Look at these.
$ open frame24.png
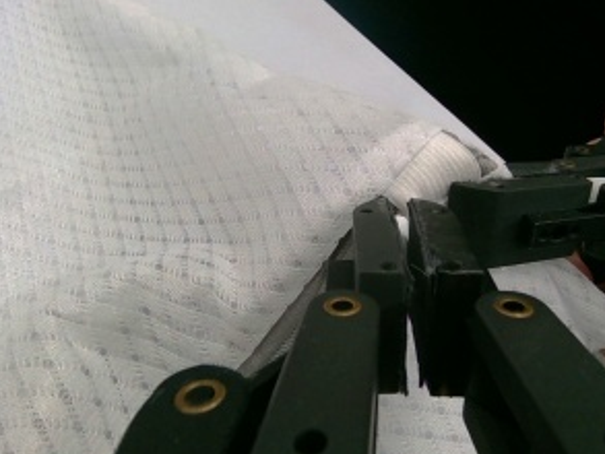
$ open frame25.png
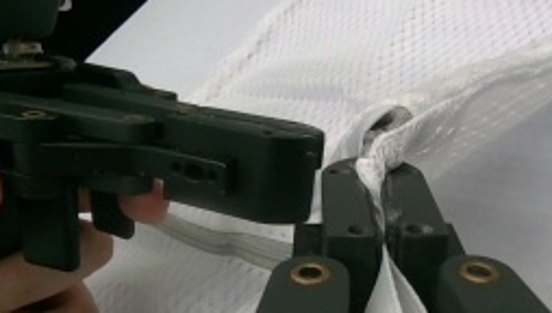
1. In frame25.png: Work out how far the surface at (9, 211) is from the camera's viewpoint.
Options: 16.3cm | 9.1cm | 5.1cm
16.3cm
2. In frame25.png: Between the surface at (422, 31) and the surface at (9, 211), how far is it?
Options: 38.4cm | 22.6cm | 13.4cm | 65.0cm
22.6cm
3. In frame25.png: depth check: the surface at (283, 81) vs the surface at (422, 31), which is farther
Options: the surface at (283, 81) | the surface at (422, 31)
the surface at (283, 81)
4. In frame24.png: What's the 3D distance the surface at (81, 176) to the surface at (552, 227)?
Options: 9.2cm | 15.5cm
15.5cm
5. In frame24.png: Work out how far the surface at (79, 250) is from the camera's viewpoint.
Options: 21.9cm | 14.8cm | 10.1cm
14.8cm
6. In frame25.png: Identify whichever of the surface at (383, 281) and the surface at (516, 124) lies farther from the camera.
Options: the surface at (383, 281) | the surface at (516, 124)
the surface at (516, 124)
